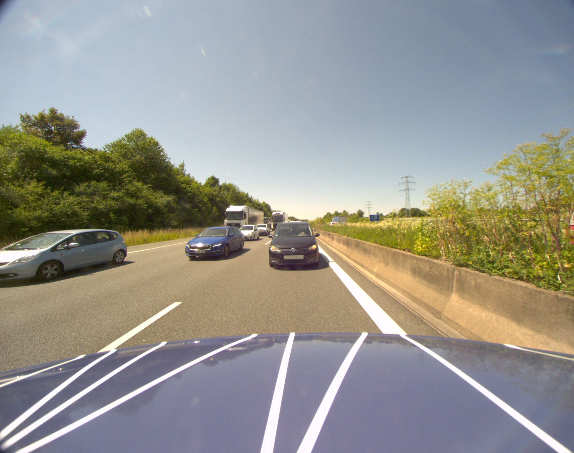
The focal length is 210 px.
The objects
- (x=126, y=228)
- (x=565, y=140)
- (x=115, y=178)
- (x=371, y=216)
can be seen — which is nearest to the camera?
(x=565, y=140)

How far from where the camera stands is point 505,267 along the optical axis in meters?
2.84

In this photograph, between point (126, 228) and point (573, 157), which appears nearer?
point (573, 157)

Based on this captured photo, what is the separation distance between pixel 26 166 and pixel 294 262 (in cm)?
2377

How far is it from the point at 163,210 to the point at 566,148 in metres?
30.8

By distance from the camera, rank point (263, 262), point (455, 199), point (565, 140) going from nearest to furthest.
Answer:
point (565, 140) < point (455, 199) < point (263, 262)

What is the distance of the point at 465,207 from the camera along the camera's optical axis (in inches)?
135

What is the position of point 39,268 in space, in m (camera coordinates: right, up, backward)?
(-7.08, -1.21, -6.35)

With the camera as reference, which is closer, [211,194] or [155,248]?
[155,248]

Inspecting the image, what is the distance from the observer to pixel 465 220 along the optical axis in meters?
3.56

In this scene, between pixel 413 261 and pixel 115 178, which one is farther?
pixel 115 178

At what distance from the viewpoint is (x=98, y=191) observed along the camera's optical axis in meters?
20.6

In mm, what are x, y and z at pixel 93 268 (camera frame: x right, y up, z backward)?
(-7020, -1529, -7980)

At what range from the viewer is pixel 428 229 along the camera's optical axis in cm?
556

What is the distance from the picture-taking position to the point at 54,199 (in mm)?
16859

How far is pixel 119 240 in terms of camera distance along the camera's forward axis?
932cm

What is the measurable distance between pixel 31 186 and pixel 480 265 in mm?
24976

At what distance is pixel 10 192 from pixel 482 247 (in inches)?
828

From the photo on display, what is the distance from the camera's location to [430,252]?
13.2 ft

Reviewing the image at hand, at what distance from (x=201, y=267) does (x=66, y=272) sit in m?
4.00

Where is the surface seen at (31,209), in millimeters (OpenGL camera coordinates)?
(-17226, 1143, -14964)

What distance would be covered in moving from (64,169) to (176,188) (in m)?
14.2

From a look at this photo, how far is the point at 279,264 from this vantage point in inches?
272
